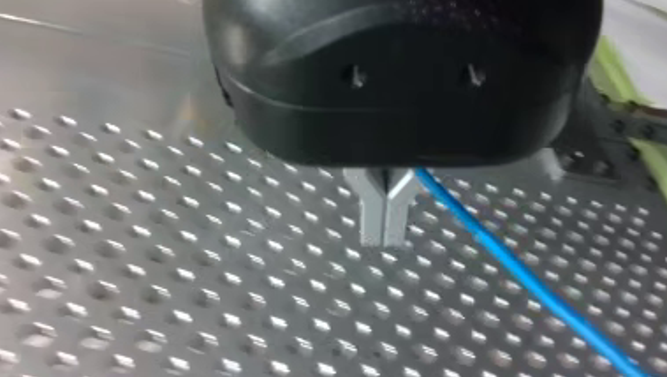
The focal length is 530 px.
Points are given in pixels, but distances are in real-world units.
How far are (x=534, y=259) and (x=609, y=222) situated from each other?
0.08 meters

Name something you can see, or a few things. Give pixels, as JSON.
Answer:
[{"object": "glossy black housing", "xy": [405, 66]}, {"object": "blue cable", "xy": [527, 273]}]

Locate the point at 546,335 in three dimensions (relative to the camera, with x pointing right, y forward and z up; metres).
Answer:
(0.110, 0.272, -0.076)

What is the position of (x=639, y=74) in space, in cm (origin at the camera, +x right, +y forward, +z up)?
(28.6, 49.9, 10.6)

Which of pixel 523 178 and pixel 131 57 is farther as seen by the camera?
pixel 523 178

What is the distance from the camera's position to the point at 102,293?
219 millimetres

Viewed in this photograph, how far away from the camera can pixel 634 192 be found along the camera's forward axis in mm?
376

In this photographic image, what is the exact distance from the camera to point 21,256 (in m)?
0.22

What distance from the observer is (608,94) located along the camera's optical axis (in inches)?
17.87

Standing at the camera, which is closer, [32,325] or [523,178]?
[32,325]

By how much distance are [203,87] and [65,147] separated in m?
0.08

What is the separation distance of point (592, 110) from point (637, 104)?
0.185 feet

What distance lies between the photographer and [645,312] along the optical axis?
304 millimetres

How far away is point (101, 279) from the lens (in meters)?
0.22

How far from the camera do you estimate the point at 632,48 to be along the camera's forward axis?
532 millimetres

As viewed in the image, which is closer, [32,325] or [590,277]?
[32,325]

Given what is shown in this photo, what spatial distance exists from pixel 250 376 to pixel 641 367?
8.13 inches

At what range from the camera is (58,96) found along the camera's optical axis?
0.28m
